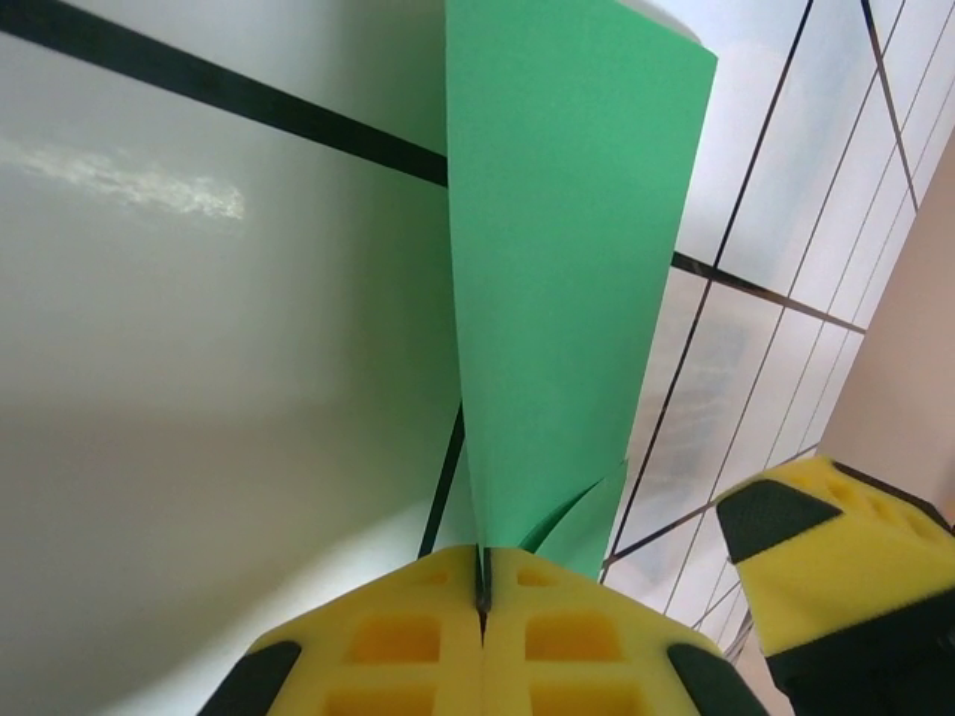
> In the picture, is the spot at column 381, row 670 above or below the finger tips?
below
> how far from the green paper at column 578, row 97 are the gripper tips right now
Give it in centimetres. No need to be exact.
8
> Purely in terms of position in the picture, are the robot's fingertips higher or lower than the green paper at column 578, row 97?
lower
